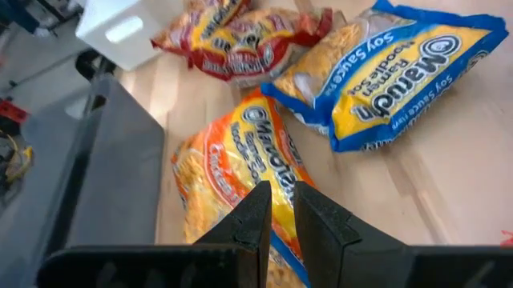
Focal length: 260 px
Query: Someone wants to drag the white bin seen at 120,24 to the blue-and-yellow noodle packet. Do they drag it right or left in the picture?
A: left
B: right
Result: B: right
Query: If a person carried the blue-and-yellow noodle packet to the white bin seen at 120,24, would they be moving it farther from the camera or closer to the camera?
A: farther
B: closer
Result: A: farther
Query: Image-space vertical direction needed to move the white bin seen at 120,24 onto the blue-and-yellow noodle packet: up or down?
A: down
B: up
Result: A: down
